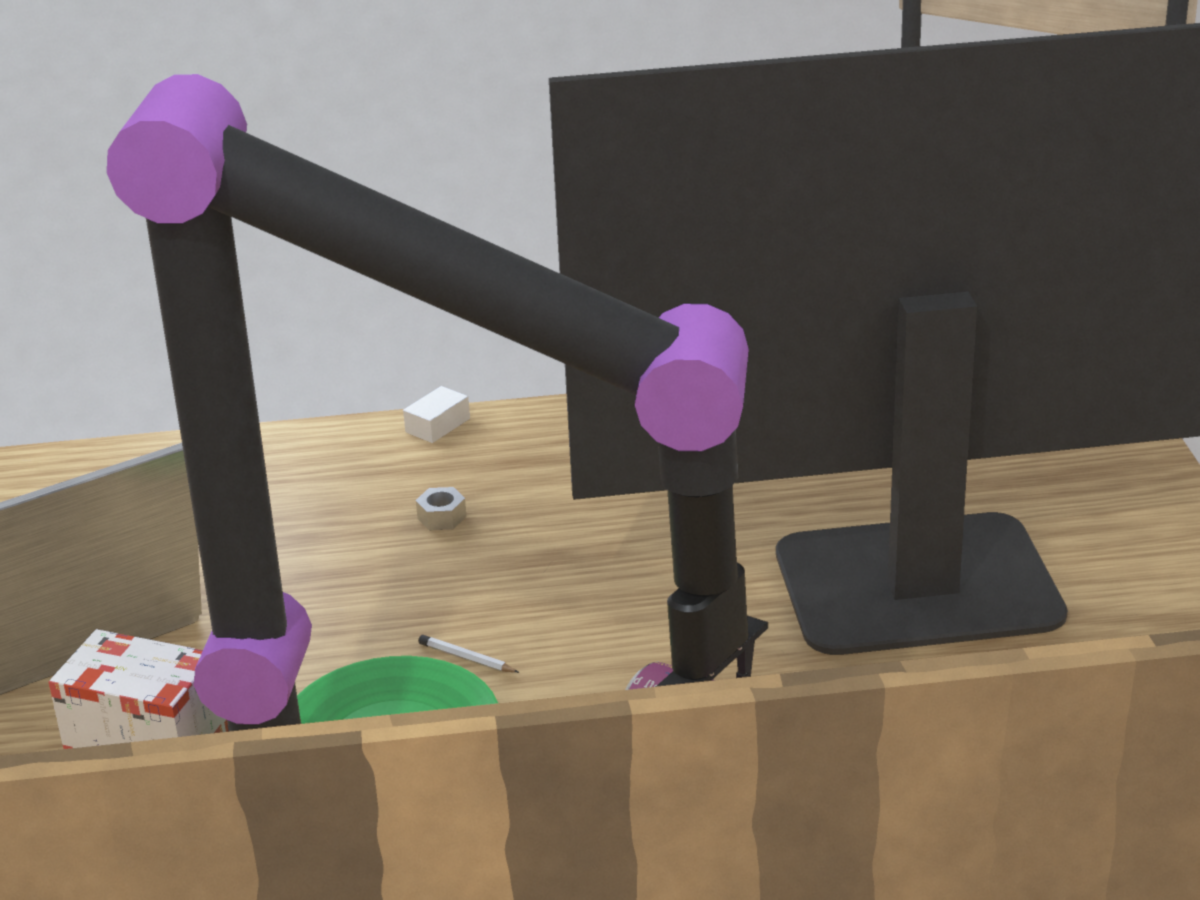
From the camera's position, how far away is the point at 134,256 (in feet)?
12.321

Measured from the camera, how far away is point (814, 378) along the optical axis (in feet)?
5.385

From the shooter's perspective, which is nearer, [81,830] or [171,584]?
[81,830]

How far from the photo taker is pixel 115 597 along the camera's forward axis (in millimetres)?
1686

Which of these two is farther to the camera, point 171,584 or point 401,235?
point 171,584

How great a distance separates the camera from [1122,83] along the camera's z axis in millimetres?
1541

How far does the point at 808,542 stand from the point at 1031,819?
71.4cm

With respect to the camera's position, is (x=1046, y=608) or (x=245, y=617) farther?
(x=1046, y=608)

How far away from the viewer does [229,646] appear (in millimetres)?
1362

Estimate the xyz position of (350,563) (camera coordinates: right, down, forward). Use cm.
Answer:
(-21.9, 9.9, 182.7)

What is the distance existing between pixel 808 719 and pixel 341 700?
0.675 metres

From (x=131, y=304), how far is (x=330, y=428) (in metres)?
1.680

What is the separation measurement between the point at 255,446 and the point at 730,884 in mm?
420

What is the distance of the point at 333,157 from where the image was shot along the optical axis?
4095 millimetres

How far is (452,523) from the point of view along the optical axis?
186.3 centimetres

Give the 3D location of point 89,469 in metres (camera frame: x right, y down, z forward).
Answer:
(-0.484, 0.019, 1.978)

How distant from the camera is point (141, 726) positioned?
1.421 metres
